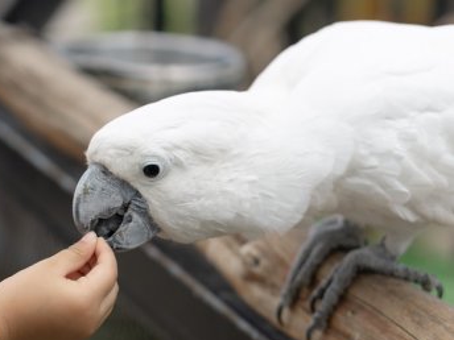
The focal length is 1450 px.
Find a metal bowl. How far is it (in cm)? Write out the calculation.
Location: (157, 63)
Edges: (61, 52), (244, 70)
Span in pixels = √((244 − 61)² + (70 − 52)²) = 184 px
Physical span ≈ 19.0 cm
Depth = focal length × physical span ÷ span in pixels = 1450 × 19.0 ÷ 184 = 149.7 cm
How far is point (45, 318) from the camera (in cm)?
77.3
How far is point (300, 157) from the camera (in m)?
0.835
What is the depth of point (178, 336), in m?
0.986
